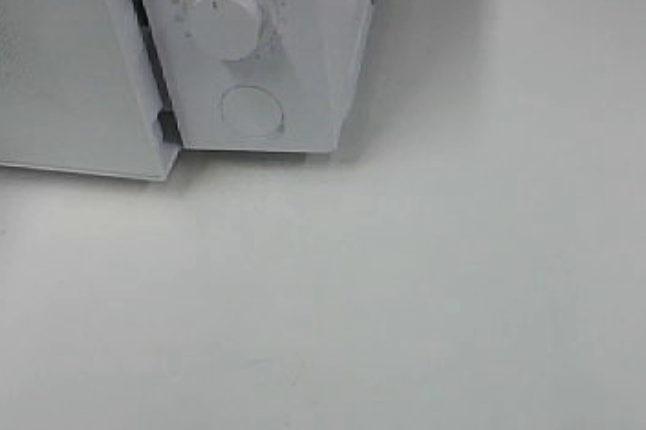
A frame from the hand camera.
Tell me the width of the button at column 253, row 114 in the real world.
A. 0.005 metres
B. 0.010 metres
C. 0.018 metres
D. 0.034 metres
D.
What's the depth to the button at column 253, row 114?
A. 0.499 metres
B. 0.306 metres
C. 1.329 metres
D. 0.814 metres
A.
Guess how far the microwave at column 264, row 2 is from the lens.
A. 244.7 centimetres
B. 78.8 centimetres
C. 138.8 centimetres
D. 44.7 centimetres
D.
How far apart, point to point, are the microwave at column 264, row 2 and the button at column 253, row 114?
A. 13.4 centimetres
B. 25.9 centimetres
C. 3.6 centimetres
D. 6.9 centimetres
D.
